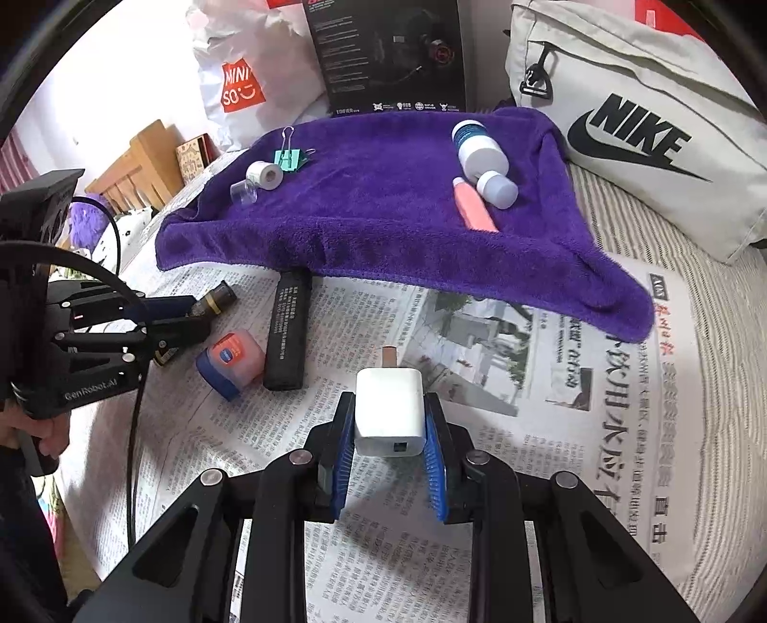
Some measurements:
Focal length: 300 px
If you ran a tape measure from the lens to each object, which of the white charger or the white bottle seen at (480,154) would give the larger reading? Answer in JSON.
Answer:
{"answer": "the white bottle"}
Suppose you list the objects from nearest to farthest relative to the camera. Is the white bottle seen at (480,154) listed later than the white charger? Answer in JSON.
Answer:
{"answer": "yes"}
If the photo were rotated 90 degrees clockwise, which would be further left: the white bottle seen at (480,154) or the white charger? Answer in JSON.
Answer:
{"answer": "the white charger"}
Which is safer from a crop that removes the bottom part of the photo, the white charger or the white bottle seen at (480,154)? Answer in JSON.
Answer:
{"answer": "the white bottle"}
